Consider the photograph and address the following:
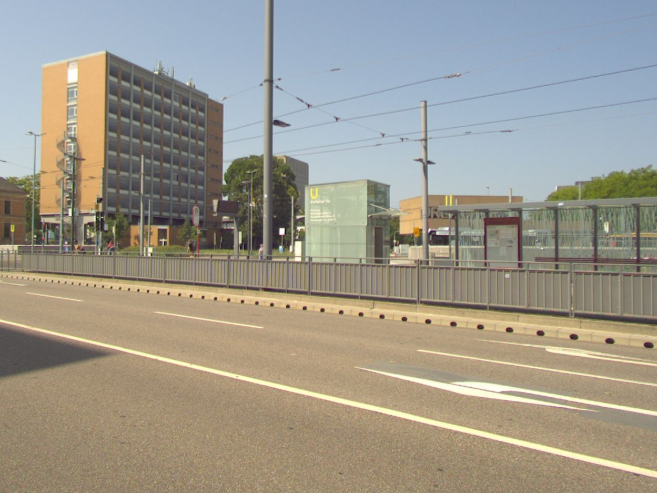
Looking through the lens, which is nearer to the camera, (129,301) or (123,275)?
(129,301)

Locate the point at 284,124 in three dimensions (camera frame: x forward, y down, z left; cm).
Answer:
(1448, -329, 123)

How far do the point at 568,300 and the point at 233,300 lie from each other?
301 inches

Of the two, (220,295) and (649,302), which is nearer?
(649,302)

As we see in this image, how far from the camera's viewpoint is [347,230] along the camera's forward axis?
25382 millimetres

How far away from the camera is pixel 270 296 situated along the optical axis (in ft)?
44.5

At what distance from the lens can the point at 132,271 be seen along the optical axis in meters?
17.0

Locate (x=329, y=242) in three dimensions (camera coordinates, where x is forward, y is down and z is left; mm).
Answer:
(25778, -214, 24)

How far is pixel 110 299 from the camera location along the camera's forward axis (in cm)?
1401

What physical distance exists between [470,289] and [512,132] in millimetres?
10244

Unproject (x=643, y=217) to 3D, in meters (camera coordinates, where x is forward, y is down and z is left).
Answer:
(18.86, -0.97, -10.27)

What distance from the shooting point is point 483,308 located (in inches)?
443

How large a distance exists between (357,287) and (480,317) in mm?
2794

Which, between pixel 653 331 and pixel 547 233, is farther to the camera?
pixel 547 233

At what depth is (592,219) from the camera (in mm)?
19716

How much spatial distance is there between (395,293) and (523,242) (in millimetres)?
10549

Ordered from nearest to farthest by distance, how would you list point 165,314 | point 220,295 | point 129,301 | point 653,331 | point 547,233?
point 653,331
point 165,314
point 129,301
point 220,295
point 547,233

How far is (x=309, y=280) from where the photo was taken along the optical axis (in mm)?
13066

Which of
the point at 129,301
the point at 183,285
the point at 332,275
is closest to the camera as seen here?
the point at 332,275

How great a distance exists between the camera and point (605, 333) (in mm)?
9200

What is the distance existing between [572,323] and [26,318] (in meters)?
9.90

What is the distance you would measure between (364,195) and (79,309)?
16.0m

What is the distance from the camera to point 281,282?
44.3ft
